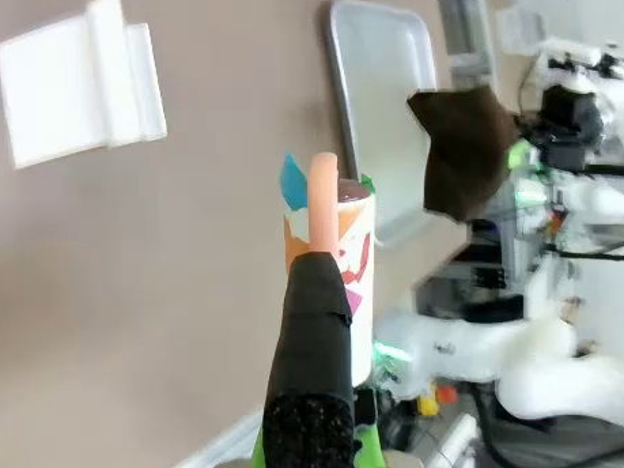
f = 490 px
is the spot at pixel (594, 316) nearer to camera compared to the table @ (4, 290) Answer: No
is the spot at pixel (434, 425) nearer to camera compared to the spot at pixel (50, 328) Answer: No
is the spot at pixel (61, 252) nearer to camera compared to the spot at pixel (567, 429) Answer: Yes
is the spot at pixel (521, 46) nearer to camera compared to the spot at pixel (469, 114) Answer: No
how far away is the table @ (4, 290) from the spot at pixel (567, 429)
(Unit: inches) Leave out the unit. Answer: 172.1
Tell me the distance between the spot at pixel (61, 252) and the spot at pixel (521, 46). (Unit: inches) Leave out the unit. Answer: 83.1
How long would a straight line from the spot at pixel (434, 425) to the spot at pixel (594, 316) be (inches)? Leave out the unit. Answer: 107.3
